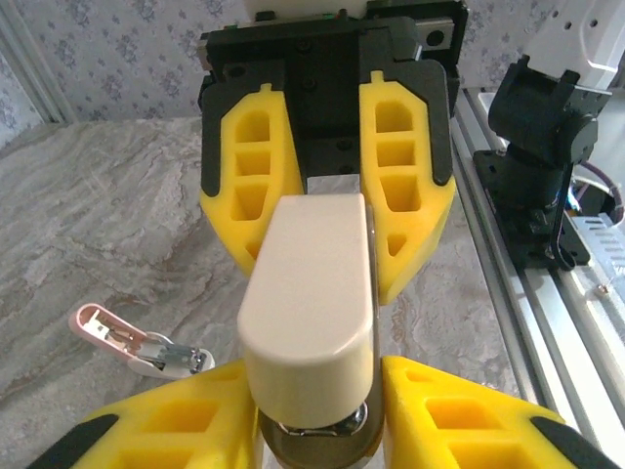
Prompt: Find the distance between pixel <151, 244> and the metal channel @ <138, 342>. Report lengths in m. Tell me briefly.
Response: About 0.149 meters, straight-line.

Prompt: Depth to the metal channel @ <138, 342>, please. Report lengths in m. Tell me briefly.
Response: Its depth is about 0.313 meters.

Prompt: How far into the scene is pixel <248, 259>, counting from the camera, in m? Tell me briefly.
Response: I'd estimate 0.107 meters.

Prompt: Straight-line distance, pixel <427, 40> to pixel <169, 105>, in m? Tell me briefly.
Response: The distance is about 0.701 meters.

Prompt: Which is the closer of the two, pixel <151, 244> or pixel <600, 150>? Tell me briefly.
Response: I'd say pixel <151, 244>.

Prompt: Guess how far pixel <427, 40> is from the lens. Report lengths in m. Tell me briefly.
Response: Estimated at 0.135 meters.

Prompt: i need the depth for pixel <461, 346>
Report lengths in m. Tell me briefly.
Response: Its depth is about 0.315 meters.

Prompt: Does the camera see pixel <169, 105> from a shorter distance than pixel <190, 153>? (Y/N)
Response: N.

